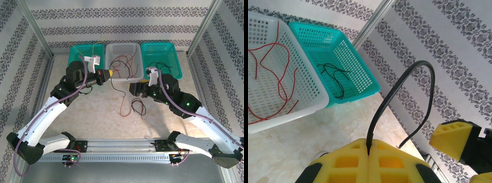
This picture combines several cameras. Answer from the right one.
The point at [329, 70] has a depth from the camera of 25.5 in.
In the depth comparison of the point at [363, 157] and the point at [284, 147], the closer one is the point at [363, 157].
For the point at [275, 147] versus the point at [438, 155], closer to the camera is the point at [275, 147].
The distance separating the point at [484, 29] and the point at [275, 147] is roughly 30.6 in.
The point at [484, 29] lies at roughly 22.0 in from the camera.
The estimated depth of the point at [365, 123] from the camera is 24.1 in.
